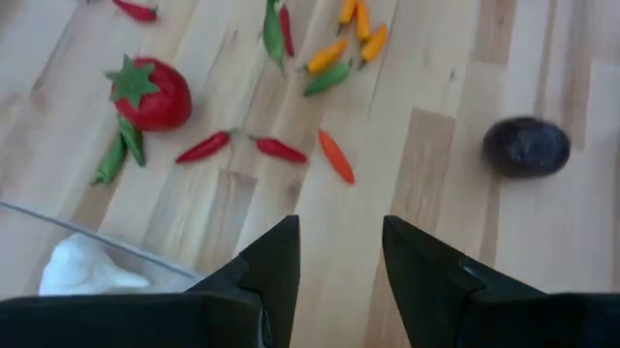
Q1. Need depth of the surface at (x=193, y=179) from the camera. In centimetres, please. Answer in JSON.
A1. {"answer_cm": 30.7}

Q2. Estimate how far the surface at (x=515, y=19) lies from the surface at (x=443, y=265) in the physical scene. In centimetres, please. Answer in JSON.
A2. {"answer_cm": 40.0}

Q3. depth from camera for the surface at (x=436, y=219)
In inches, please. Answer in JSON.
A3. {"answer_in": 11.8}

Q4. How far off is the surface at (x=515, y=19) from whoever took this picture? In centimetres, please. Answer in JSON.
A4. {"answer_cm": 35.2}

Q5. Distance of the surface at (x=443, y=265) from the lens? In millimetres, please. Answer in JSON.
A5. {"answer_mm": 70}

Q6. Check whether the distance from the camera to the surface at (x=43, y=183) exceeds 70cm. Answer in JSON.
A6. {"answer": false}

